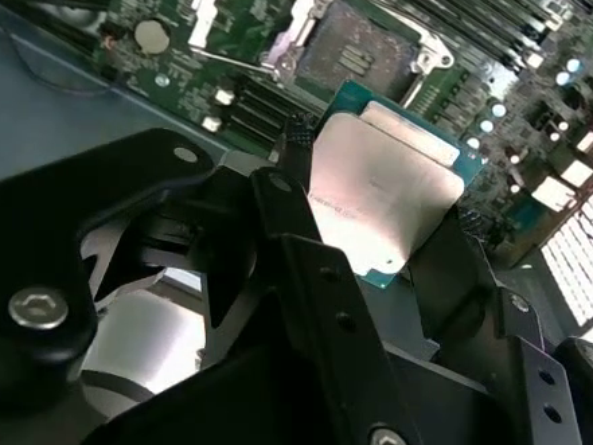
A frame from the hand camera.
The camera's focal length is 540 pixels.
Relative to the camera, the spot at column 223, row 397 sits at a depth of seven centimetres.
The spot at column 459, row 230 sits fourteen centimetres from the camera.
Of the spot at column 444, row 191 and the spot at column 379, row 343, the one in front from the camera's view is the spot at column 379, row 343.
